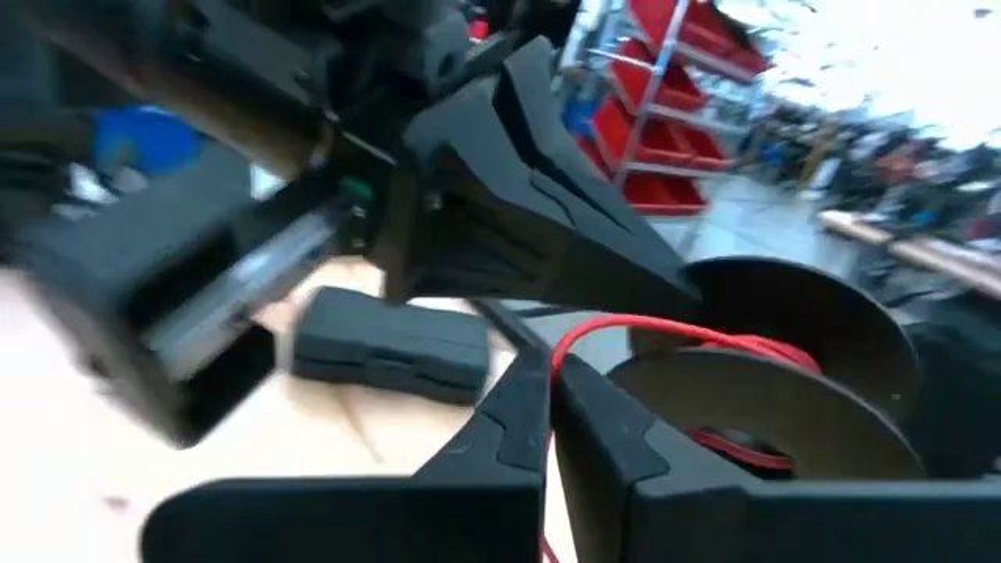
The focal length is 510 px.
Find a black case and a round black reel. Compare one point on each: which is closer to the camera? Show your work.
Black case: at (409, 349), depth ≈ 38.7 cm
Round black reel: at (707, 388), depth ≈ 10.9 cm
Depths: 10.9 < 38.7
Closer: round black reel
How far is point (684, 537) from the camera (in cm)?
4.7
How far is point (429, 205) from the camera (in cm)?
12.2
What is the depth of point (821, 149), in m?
4.517
